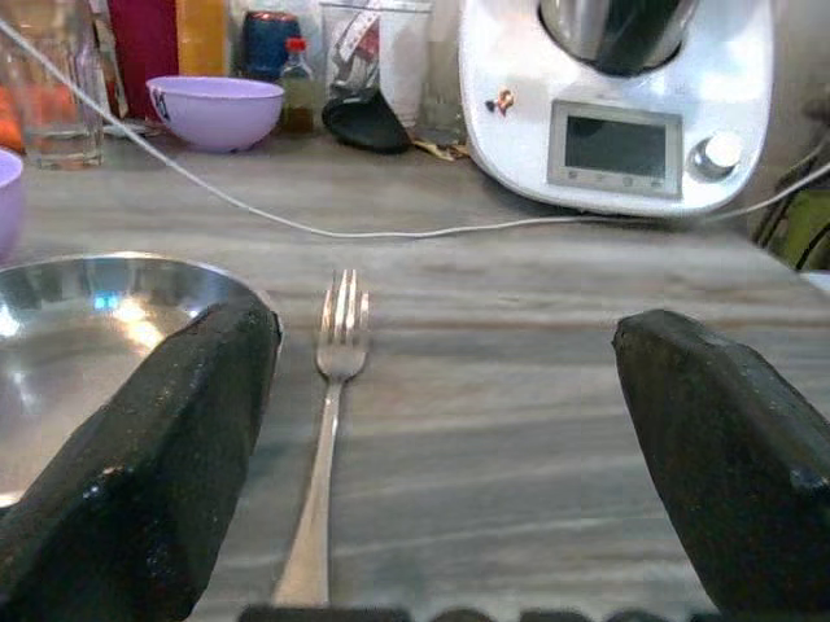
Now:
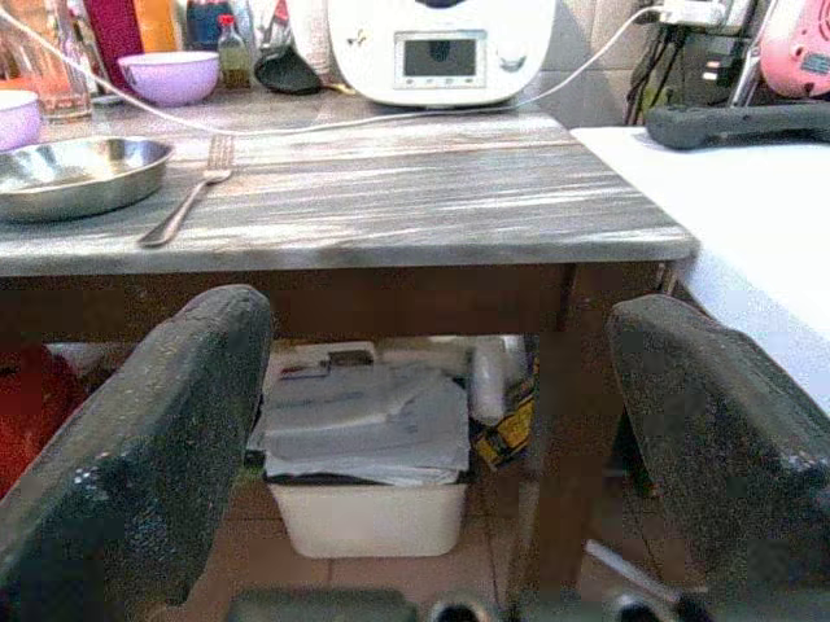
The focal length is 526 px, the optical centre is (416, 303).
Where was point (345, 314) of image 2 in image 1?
out of view
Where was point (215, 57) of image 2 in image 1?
[279, 95]
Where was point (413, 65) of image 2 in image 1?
[577, 152]
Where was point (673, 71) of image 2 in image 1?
out of view
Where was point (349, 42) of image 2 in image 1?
[489, 106]
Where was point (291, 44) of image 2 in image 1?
[376, 87]
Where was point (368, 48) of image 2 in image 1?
[516, 119]
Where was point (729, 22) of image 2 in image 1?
out of view
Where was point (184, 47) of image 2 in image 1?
[233, 71]
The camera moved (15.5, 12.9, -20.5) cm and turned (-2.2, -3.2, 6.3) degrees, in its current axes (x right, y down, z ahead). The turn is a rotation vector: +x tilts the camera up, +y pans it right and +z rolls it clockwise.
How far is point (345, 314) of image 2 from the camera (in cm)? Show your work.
Match in image 1: out of view, so can't triangulate
Depth ≈ 38.5 cm
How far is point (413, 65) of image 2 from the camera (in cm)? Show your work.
Match in image 1: (577, 152)
Lens distortion: small
Without the rotation = (577, 152) rotated by (2.2, 3.2, -6.3) degrees = (593, 108)
Disparity in x = 593 - 413 = 180 px
Pixels from centre = 593 - 416 = 177 px
Depth = (focal length × move right - pixels from centre × move ahead) / disparity = (526 × 15.5 - 177 × (-20.5)) / 180 = (8153 - (-3628.5)) / 180 = 11781.5 / 180 = 65.5 cm
